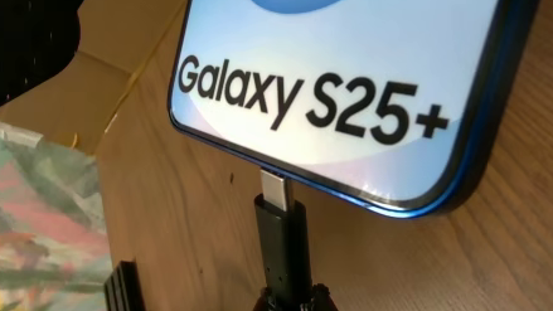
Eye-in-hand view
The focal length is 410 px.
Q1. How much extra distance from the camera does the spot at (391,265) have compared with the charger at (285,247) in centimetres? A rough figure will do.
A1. 24

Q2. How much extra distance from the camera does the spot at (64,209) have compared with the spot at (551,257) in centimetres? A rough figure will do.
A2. 73

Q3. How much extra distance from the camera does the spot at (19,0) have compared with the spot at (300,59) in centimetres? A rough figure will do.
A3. 9

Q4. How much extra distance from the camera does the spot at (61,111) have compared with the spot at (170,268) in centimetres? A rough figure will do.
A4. 26

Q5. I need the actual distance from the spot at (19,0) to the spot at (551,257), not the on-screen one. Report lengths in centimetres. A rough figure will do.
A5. 31

